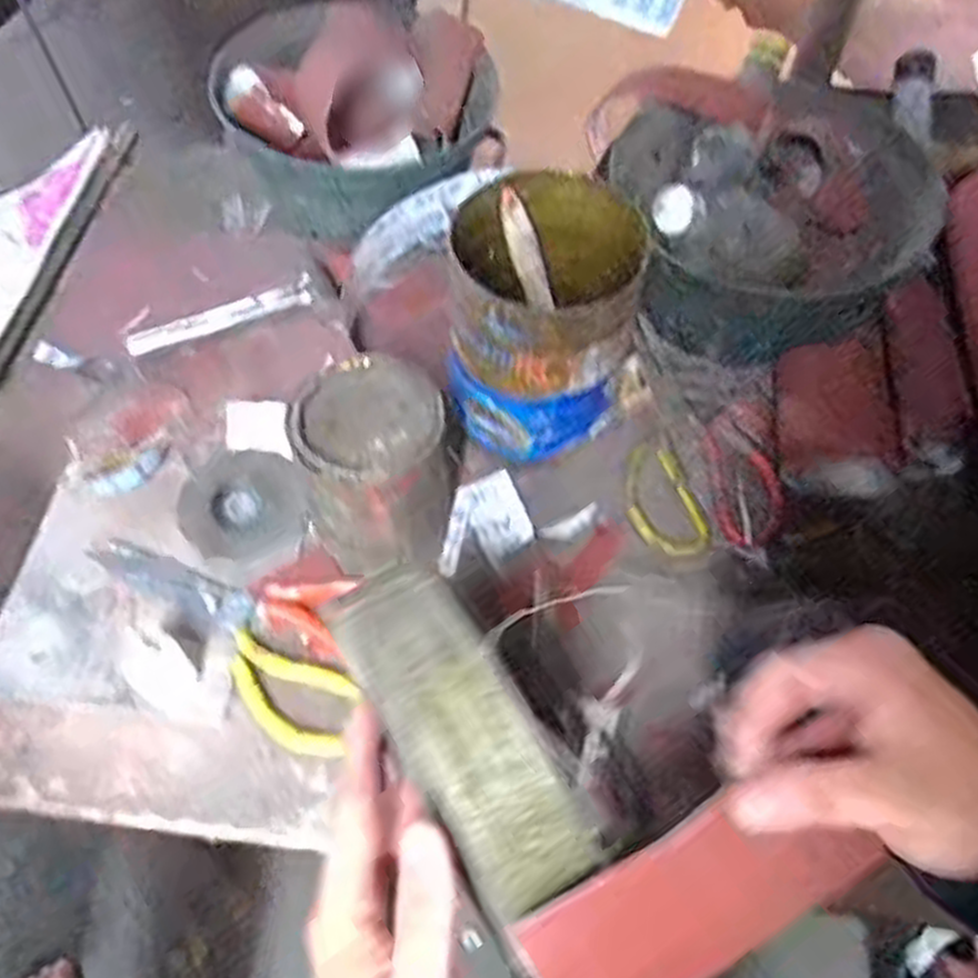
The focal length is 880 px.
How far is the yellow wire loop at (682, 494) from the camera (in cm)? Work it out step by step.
Edge pixels: (635, 448), (692, 557)
Actual span across the view: about 8.8 cm
Span in pixels = sqrt((692 - 635)^2 + (557 - 448)^2) = 123 px
Depth = focal length * actual span / span in pixels = 880 * 8.8 / 123 = 63.0 cm
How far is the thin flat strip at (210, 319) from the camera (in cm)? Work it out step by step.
Edge pixels: (128, 352), (314, 286)
Actual span across the view: about 15.9 cm
Span in pixels = sqrt((314 - 128)^2 + (352 - 286)^2) = 197 px
Depth = focal length * actual span / span in pixels = 880 * 15.9 / 197 = 71.0 cm
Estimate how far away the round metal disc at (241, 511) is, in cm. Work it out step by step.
Edge pixels: (176, 513), (307, 514)
Actual span across the view: about 9.3 cm
Span in pixels = sqrt((307 - 176)^2 + (514 - 513)^2) = 131 px
Depth = focal length * actual span / span in pixels = 880 * 9.3 / 131 = 62.5 cm
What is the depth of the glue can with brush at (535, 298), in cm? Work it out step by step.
Edge pixels: (546, 169), (546, 460)
Actual span across the view: about 20.3 cm
Span in pixels = 460 - 169 = 291 px
Depth = focal length * actual span / span in pixels = 880 * 20.3 / 291 = 61.4 cm
